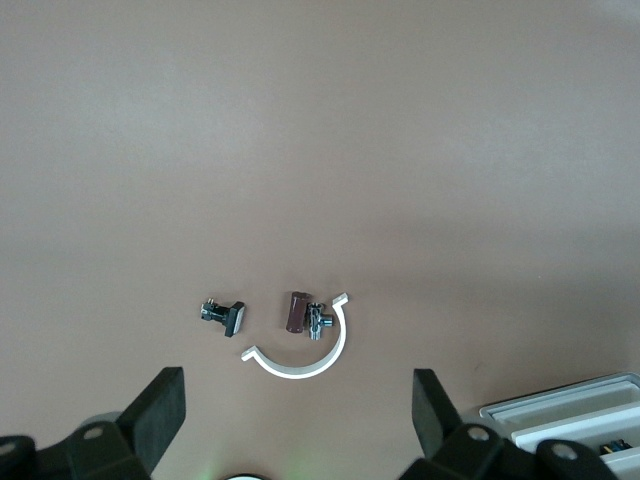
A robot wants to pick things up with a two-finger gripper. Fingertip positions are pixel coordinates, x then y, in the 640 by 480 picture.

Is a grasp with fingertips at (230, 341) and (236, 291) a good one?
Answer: Yes

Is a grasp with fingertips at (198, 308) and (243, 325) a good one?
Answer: Yes

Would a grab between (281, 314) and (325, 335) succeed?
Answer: Yes

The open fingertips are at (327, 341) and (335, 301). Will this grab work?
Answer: No

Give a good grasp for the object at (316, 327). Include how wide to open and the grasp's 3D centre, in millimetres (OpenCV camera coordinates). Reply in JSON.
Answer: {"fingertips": [[295, 335], [316, 293]], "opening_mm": 79, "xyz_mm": [-28, 114, 632]}

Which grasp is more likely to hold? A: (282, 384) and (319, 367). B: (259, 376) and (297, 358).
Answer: B

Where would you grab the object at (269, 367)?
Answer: [[315, 350], [342, 363]]

